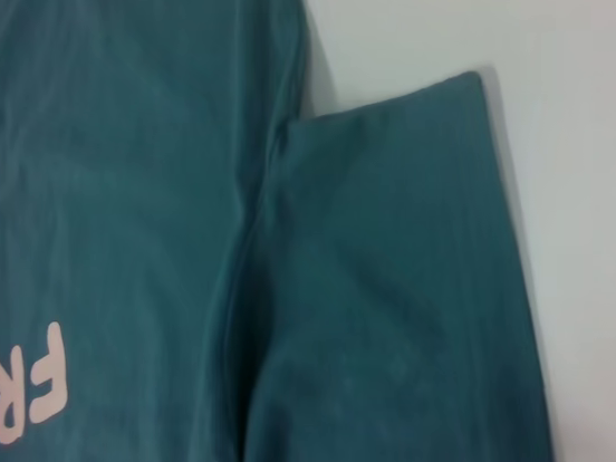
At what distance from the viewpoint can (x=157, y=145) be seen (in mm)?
332

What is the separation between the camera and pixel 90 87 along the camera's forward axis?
378 mm

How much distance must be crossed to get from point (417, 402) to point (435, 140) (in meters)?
0.09

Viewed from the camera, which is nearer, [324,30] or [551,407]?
[551,407]

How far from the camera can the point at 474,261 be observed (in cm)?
22.6

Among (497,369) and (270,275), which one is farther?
(270,275)

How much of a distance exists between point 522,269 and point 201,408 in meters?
0.13

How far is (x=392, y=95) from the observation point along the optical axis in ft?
0.85

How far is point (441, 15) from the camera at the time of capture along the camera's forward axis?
252 mm

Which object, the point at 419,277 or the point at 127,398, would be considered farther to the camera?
the point at 127,398

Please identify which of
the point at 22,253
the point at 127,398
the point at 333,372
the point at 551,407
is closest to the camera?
the point at 551,407

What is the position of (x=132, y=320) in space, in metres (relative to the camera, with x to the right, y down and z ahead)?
(-0.082, 0.042, 0.317)

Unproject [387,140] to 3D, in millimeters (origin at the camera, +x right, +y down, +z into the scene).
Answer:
(30, -34, 255)

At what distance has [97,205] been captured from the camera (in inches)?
13.87

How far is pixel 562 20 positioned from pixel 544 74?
0.060 ft

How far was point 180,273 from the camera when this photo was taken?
0.29 meters

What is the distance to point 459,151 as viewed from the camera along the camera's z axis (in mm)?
236

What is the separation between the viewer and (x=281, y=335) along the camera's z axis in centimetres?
26.2

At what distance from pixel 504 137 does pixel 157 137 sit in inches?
6.90

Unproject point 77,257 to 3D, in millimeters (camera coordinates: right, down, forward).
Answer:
(-120, 14, 357)

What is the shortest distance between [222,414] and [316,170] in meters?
0.10

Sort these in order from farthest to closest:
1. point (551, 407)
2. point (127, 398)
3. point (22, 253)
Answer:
point (22, 253)
point (127, 398)
point (551, 407)

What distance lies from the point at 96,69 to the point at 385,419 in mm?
254
